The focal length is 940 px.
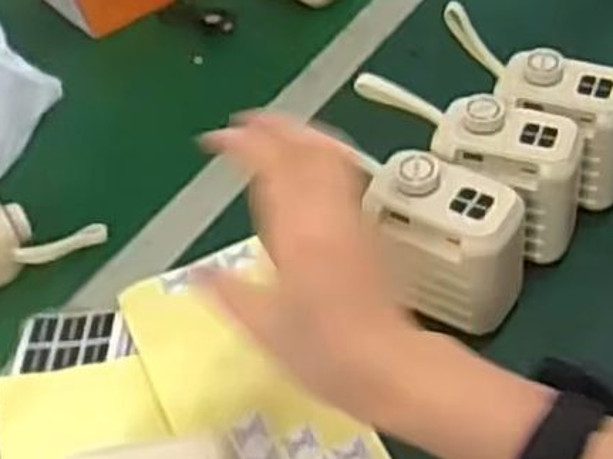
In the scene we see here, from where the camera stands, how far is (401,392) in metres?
0.420

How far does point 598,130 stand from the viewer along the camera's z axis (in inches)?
22.19

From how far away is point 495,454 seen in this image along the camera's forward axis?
0.405m

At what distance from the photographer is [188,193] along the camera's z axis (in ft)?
2.193

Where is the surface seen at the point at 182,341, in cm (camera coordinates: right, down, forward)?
(-7.1, 6.6, 58.4)

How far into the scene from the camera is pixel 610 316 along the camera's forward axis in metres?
0.567

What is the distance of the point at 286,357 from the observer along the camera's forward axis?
16.97 inches

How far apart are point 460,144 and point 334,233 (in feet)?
0.510

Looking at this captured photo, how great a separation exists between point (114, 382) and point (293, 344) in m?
0.173

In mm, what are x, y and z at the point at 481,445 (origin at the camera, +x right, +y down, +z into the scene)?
(76, 94, 408)

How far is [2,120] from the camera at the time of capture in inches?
27.91

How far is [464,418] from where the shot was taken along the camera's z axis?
411 mm

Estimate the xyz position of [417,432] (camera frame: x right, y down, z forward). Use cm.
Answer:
(5.0, 9.0, 41.9)

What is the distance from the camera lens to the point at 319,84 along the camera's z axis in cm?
74.9

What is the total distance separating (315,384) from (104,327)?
0.212 m
